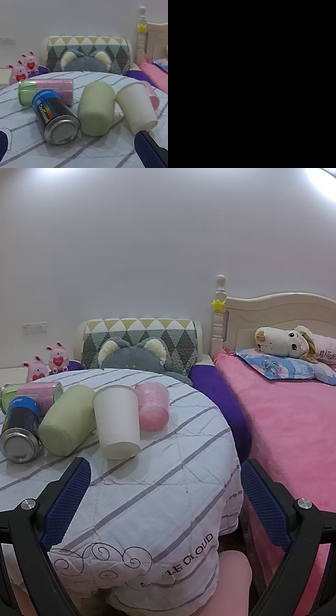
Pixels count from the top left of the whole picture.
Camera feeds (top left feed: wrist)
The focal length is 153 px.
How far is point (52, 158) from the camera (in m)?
0.22
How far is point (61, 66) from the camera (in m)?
1.10
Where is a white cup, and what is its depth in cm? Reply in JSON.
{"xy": [135, 108], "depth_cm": 27.0}
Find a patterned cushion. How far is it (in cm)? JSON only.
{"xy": [88, 53], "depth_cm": 114.3}
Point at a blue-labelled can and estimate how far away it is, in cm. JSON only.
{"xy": [53, 118], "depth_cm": 23.5}
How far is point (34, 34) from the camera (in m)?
1.31
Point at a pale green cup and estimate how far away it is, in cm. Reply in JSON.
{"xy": [96, 113], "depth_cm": 25.2}
